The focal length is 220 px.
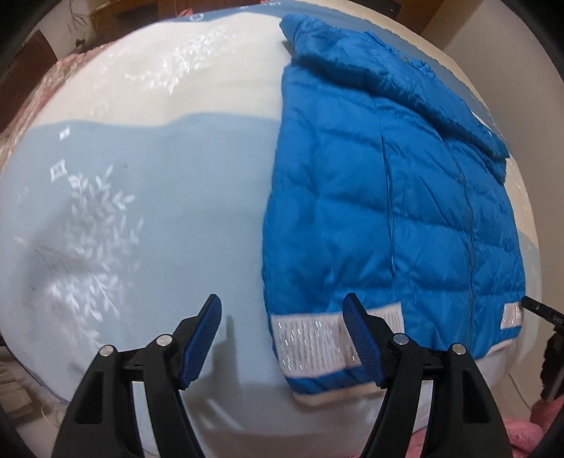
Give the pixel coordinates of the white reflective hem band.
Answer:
(310, 339)

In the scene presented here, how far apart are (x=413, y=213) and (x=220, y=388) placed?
0.203 m

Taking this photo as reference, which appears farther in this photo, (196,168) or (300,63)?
(300,63)

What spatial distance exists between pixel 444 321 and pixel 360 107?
0.703 feet

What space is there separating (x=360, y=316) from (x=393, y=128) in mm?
188

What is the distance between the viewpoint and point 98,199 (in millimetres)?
139

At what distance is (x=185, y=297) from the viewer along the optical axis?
0.134 m

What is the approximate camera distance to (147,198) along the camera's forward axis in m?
0.146

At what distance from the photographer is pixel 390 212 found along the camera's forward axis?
15.7cm

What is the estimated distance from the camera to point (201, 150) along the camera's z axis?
163 mm

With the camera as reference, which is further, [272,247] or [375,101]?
[375,101]

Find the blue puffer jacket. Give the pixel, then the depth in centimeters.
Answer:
[388, 211], 15.7 centimeters

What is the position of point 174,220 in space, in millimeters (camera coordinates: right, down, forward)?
(-77, -15, 145)

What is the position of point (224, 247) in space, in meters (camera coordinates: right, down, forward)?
(-0.039, 0.005, 0.147)

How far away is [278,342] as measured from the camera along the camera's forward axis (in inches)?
4.64

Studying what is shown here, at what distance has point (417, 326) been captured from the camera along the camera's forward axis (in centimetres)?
13.4

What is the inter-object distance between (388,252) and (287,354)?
10.1 centimetres

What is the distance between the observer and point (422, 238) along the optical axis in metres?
0.155

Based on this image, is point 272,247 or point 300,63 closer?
point 272,247
